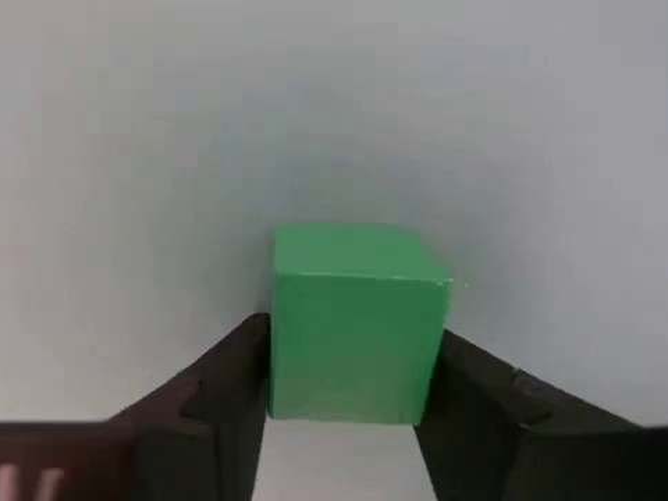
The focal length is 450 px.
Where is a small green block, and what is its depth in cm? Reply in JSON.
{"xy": [362, 285], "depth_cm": 7.6}
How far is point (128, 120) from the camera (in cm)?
9.2
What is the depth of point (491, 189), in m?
0.100
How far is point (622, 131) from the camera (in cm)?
9.8
